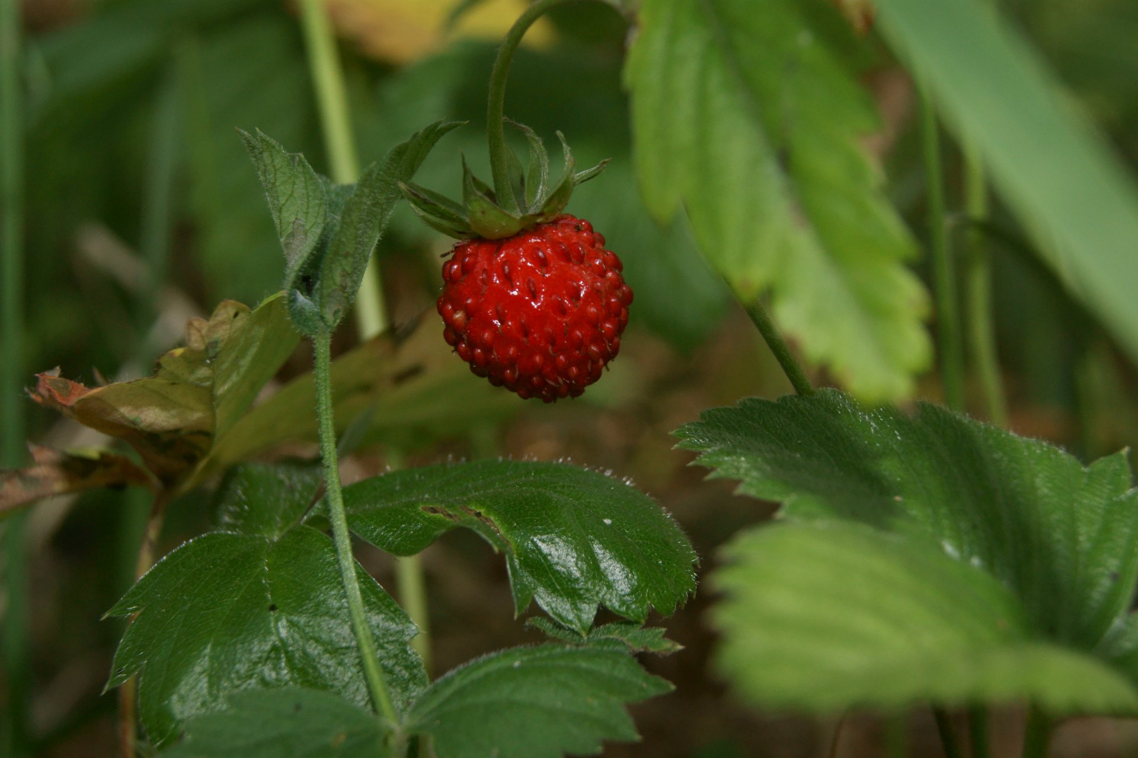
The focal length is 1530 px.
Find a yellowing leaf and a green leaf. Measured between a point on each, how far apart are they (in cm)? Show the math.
Yellowing leaf: at (184, 387), depth ~ 10.2 cm
Green leaf: at (539, 533), depth ~ 10.2 cm
Difference in the image plane ~ 2.6 cm
Depth difference = 10.2 - 10.2 = 0.0 cm
Straight-line distance = sqrt(difference in the image plane**2 + depth difference**2) = sqrt(2.6**2 + 0.0**2) = 2.6 cm
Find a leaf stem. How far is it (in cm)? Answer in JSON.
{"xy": [342, 532], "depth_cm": 9.4}
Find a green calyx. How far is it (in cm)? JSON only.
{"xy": [507, 209], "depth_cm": 10.8}
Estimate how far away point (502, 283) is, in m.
0.11
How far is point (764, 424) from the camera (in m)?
0.10
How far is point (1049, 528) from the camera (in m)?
0.10
